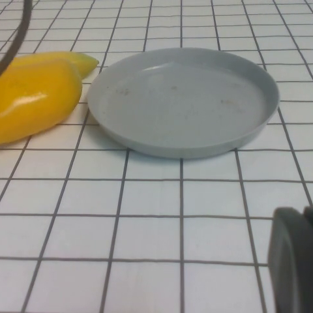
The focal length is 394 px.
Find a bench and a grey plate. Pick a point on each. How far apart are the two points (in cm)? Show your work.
Bench: at (140, 228), depth: about 29.5 cm
Grey plate: at (182, 150), depth: about 33.9 cm
Offset in the image plane: about 6.9 cm
Depth offset = 33.9 - 29.5 = 4.4 cm
Distance = sqrt(offset in the image plane^2 + depth offset^2) = sqrt(6.9^2 + 4.4^2) = 8.2 cm
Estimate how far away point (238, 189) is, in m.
0.322
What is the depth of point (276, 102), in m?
0.388
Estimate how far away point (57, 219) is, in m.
0.306
